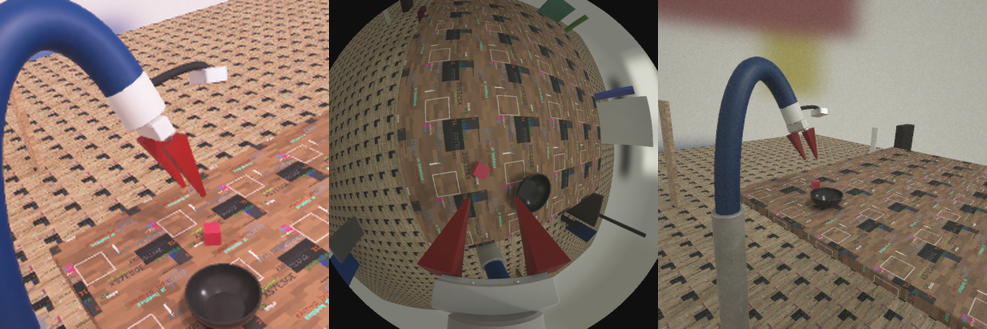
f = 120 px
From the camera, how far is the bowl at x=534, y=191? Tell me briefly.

The distance from the camera to the bowl at x=534, y=191 is 32.5 cm.

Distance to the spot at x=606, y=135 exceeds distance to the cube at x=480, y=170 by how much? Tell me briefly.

The extra depth of the spot at x=606, y=135 over the cube at x=480, y=170 is 67.7 cm.

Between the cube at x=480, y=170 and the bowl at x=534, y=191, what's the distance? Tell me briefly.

The cube at x=480, y=170 and the bowl at x=534, y=191 are 18.0 cm apart.

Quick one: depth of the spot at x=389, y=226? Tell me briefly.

The range from the camera to the spot at x=389, y=226 is 88.7 cm.

